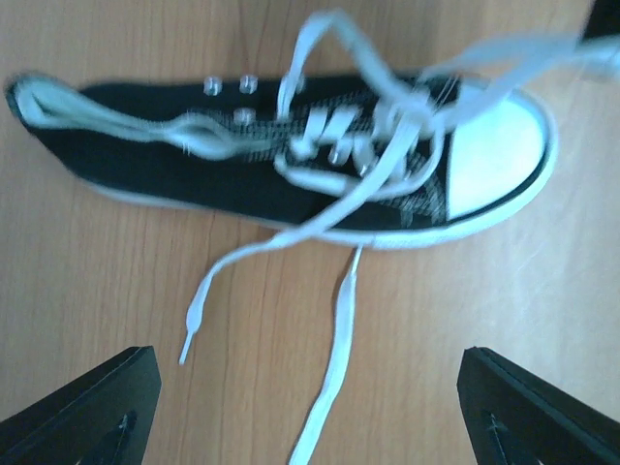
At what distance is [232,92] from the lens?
0.182m

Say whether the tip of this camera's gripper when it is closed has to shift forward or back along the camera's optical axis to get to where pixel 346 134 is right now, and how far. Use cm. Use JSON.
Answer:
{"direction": "forward", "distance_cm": 7.4}

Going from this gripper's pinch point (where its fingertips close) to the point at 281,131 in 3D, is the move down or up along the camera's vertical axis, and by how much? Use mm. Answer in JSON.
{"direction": "up", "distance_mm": 78}

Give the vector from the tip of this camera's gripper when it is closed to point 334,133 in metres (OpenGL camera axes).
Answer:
(0.012, 0.079, -0.071)

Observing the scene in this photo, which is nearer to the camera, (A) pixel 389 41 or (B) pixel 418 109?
(B) pixel 418 109

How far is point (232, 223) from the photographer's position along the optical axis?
0.718 feet

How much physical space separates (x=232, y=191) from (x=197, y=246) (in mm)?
50

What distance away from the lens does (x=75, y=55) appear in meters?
0.225

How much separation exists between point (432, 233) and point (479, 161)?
0.134ft

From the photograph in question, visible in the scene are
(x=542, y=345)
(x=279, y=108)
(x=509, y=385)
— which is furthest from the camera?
(x=542, y=345)

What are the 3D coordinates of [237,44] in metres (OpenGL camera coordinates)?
(-0.040, 0.113, -0.222)

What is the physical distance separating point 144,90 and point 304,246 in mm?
115

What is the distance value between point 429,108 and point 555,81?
10.4 cm

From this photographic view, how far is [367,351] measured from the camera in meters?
0.214

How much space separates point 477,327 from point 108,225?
0.220 metres

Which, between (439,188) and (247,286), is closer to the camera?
(439,188)

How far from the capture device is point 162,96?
7.20 inches

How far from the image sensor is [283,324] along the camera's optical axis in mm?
216

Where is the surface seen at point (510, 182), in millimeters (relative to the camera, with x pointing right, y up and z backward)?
(97, 25, -179)

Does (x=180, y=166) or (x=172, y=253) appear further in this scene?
(x=172, y=253)

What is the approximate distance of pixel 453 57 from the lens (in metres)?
0.219

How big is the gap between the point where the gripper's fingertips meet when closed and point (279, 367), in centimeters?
12.8

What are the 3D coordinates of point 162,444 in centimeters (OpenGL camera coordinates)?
(-8.3, -12.1, -21.6)

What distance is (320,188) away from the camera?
180 millimetres

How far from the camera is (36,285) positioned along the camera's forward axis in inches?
8.68

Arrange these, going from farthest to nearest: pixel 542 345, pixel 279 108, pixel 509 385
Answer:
pixel 542 345, pixel 279 108, pixel 509 385

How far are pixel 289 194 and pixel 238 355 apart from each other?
9.8 cm
